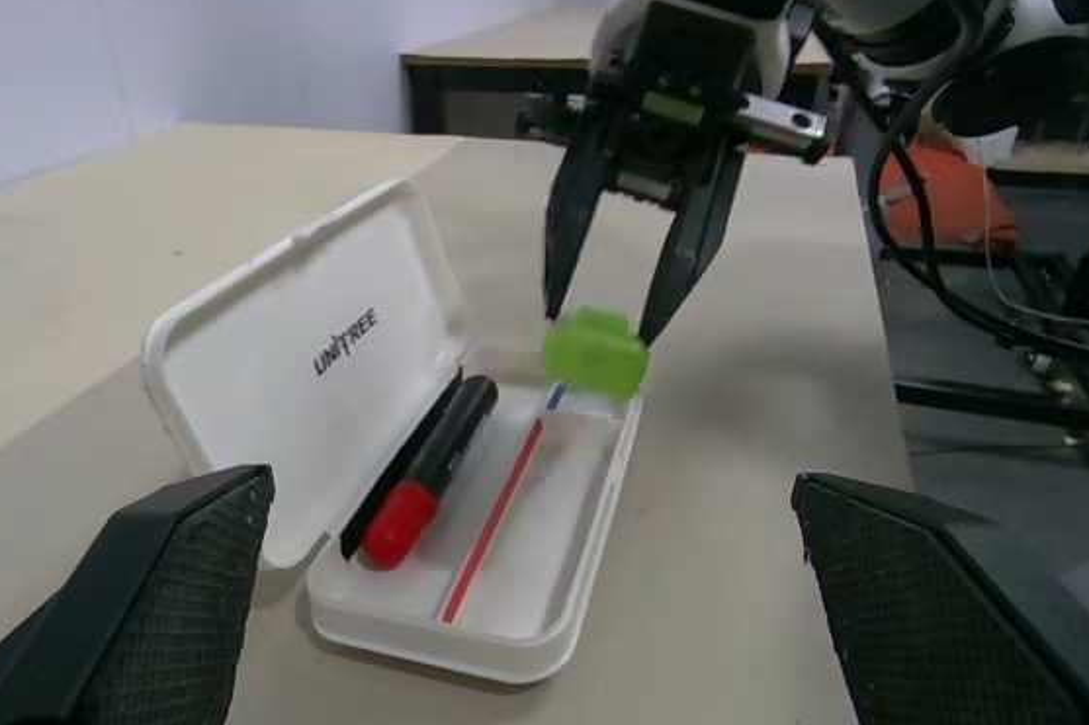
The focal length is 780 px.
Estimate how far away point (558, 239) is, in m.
0.25
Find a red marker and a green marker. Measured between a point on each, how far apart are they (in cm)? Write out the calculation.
Red marker: pixel (411, 505), depth ≈ 23.9 cm
Green marker: pixel (593, 348), depth ≈ 23.2 cm
Difference across the image ≈ 7.3 cm
Depth difference = 23.9 − 23.2 = 0.7 cm
Distance = √(difference across the image² + depth difference²) = √(7.3² + 0.7²) = 7.3 cm
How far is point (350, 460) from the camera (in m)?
0.25
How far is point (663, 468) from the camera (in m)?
0.28
